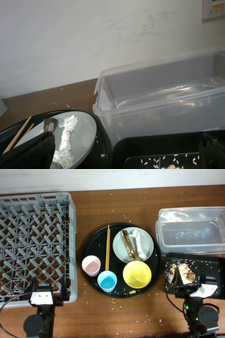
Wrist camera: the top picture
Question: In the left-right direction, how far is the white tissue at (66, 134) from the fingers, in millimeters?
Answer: 139 left

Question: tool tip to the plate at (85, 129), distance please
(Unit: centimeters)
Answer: 30.1

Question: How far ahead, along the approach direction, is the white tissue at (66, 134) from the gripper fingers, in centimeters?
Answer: 19.9

